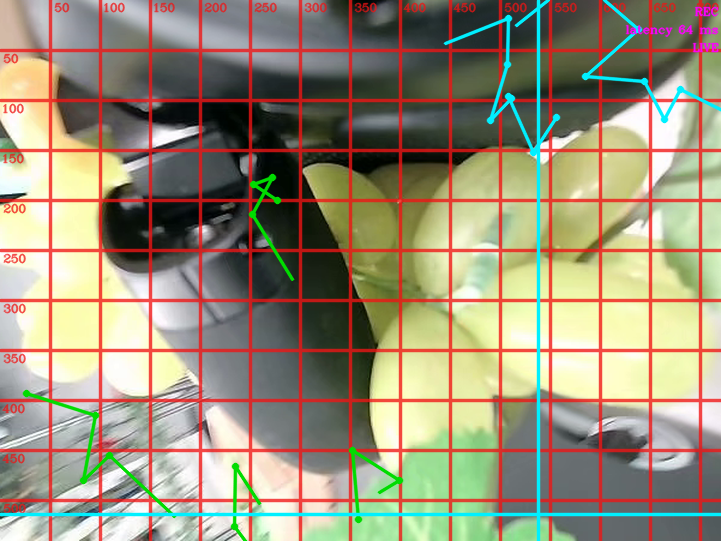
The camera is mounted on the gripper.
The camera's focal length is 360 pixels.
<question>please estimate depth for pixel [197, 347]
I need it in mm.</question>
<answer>Roughly 56 mm.</answer>
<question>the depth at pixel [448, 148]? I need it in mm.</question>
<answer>Roughly 67 mm.</answer>
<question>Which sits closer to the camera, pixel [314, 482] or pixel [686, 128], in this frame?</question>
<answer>Pixel [686, 128].</answer>
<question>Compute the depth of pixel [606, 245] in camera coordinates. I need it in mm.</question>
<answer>Roughly 78 mm.</answer>
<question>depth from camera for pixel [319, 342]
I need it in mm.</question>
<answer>Roughly 60 mm.</answer>
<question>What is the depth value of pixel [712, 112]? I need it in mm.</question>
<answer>Roughly 66 mm.</answer>
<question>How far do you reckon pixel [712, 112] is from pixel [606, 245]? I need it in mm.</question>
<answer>Roughly 28 mm.</answer>
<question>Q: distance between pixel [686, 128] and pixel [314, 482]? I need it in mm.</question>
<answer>Roughly 847 mm.</answer>
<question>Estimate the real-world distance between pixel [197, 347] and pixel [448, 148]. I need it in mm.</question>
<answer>Roughly 55 mm.</answer>
